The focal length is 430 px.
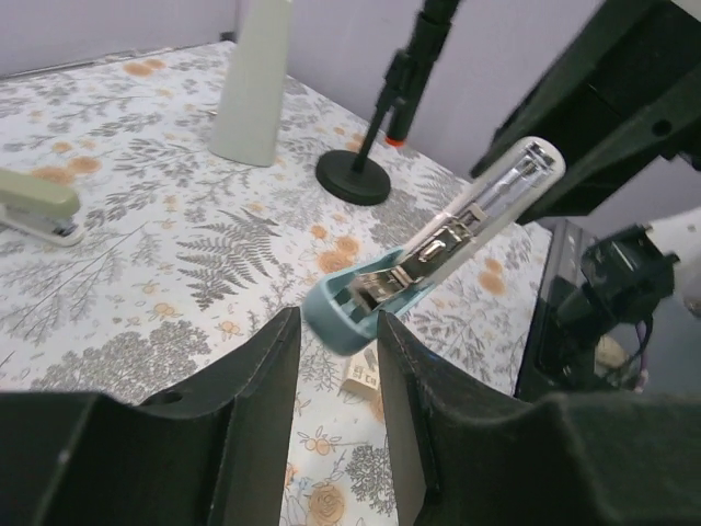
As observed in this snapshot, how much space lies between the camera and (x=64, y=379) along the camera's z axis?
1.026ft

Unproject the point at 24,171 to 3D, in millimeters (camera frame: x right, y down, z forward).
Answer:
(-326, -98, 436)

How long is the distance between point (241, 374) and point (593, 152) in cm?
21.4

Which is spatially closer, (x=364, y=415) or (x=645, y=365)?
(x=364, y=415)

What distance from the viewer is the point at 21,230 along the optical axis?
38.7cm

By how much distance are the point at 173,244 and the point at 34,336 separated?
0.148 m

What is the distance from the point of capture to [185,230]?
0.454 meters

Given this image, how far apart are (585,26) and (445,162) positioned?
23.24 inches

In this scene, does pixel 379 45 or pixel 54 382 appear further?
pixel 379 45

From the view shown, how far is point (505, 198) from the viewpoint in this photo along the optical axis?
20.0 cm

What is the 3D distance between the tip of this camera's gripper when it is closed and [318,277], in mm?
323

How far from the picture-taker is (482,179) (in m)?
0.213

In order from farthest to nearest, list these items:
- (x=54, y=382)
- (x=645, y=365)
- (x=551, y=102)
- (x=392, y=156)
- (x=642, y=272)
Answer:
(x=392, y=156), (x=645, y=365), (x=642, y=272), (x=54, y=382), (x=551, y=102)

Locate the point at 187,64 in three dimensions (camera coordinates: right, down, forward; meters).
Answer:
(-0.257, -0.338, 0.711)

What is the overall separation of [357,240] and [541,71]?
416 millimetres

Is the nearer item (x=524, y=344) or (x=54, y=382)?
(x=54, y=382)

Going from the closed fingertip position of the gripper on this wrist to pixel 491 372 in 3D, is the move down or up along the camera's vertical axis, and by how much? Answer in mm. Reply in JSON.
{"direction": "down", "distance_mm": 95}

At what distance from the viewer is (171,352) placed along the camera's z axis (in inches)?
14.01

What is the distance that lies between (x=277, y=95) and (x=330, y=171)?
4.90 inches

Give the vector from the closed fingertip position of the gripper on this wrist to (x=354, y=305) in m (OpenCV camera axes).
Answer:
(0.006, -0.004, 0.006)

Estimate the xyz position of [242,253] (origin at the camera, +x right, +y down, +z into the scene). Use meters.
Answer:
(-0.106, -0.014, 0.458)

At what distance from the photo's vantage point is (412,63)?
51.2 centimetres

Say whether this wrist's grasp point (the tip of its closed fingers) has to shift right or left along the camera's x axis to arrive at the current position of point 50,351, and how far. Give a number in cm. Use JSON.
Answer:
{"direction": "left", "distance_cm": 22.0}

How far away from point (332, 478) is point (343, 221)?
31.6cm

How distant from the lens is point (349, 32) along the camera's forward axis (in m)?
0.768

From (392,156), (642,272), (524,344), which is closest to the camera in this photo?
(642,272)

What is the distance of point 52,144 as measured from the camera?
1.561 ft
